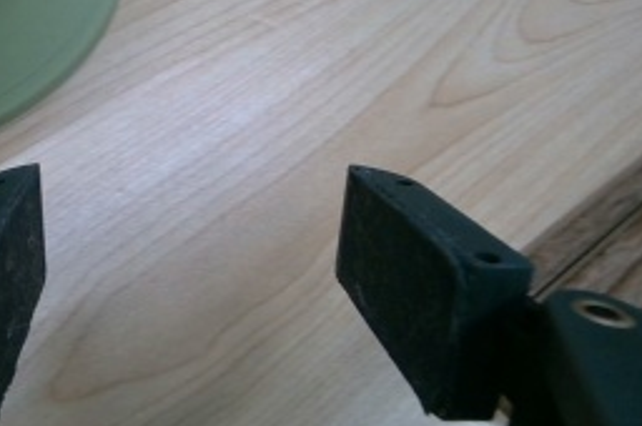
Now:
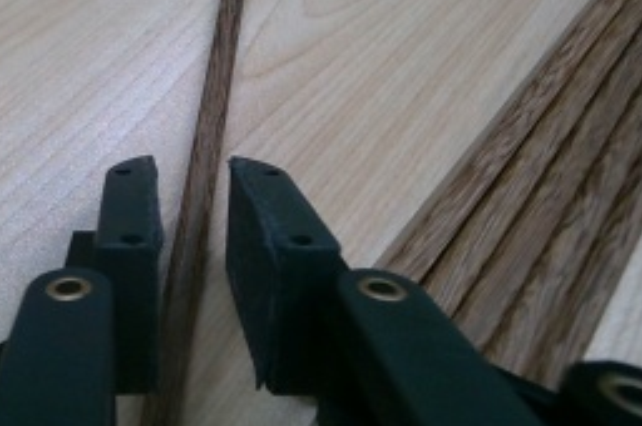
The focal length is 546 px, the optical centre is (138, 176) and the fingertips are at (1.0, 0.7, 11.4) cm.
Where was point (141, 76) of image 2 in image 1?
[347, 88]
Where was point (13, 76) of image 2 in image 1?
[238, 69]
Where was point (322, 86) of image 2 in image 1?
[504, 124]
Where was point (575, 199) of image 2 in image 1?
out of view
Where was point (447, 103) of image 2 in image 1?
[622, 159]
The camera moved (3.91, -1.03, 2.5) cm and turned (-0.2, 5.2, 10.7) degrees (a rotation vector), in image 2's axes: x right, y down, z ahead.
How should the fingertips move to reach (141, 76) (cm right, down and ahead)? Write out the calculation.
In image 1: (347, 88)
Lens distortion: small
With the camera's turn undone = (347, 88) rotated by (0.2, -5.2, -10.7) degrees = (273, 57)
Parallax in x = 273 - 141 = 132 px
Pixels from centre = 273 - 138 = 135 px
Depth = (focal length * move right - pixels from centre * move ahead) / parallax = (546 * 3.91 - 135 * 2.5) / 132 = (2134.86 - 337.5) / 132 = 1797.36 / 132 = 13.6 cm
Right of the camera = (x - centre x) * depth / focal length = (141 - 138) * 13.6 / 546 = 0.1 cm
Down from the camera = (y - centre y) * depth / focal length = (76 - 176) * 13.6 / 546 = -2.5 cm
From the fingertips = (right, down, depth) - fingertips = (0.1, -2.5, 13.6) - (1.0, 0.7, 11.4) = (-0.9, -3.2, 2.2) cm
Would closing now pinch that exact spot? no
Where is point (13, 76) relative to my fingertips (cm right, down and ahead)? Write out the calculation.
In image 1: (238, 69)
Lens distortion: small
With the camera's turn undone = (238, 69) rotated by (0.2, -5.2, -10.7) degrees = (166, 56)
Parallax in x = 166 - 13 = 153 px
Pixels from centre = 166 - 138 = 28 px
Depth = (focal length * move right - pixels from centre * move ahead) / parallax = (546 * 3.91 - 28 * 2.5) / 153 = (2134.86 - 70) / 153 = 2064.86 / 153 = 13.5 cm
Right of the camera = (x - centre x) * depth / focal length = (13 - 138) * 13.5 / 546 = -3.1 cm
Down from the camera = (y - centre y) * depth / focal length = (76 - 176) * 13.5 / 546 = -2.5 cm
From the fingertips = (right, down, depth) - fingertips = (-3.1, -2.5, 13.5) - (1.0, 0.7, 11.4) = (-4.1, -3.2, 2.1) cm
Would closing now pinch that exact spot? no
